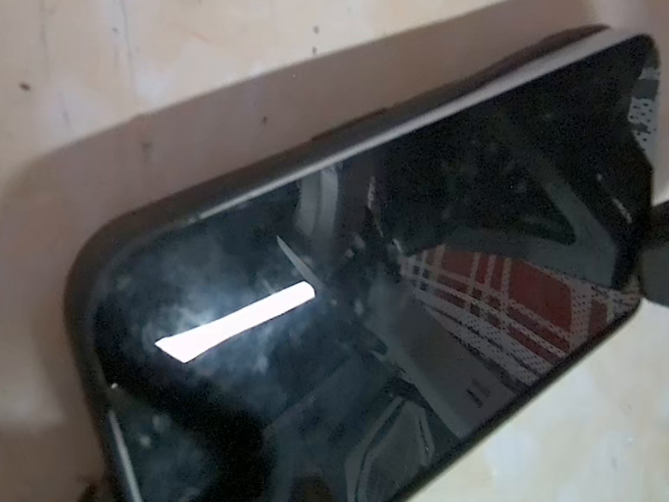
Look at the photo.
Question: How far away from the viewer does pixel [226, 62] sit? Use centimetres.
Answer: 9.8 cm

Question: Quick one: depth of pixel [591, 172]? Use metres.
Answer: 0.148 m

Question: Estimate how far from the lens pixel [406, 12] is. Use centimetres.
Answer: 12.3 cm

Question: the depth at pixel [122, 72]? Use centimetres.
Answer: 8.6 cm

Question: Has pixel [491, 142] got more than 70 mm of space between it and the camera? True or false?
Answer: true

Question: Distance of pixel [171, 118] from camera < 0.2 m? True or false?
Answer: true

